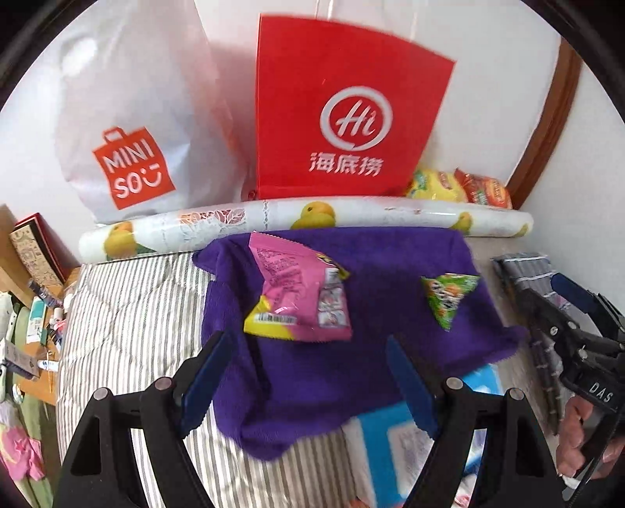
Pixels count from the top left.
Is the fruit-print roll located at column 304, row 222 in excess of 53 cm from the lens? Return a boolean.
False
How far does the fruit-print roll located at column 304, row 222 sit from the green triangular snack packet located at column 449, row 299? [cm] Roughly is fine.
19 cm
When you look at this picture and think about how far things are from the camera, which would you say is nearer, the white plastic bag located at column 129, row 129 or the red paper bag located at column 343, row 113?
The white plastic bag
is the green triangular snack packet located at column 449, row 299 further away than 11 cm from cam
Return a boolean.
True
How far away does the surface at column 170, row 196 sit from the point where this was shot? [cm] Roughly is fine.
23 cm
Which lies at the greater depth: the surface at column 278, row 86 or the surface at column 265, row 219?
The surface at column 265, row 219
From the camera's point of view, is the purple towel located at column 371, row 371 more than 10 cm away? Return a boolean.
True
